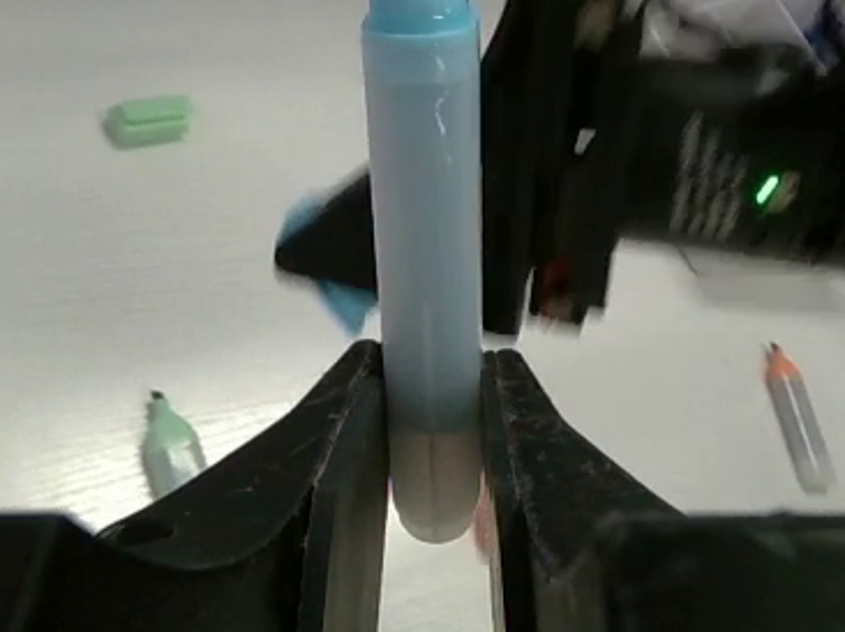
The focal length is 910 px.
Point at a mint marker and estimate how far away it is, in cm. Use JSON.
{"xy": [423, 44], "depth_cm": 10.5}
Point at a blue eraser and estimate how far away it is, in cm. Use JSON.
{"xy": [352, 307], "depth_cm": 28.7}
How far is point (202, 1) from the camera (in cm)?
58.1
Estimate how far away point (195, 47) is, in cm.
55.7
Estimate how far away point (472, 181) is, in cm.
11.5
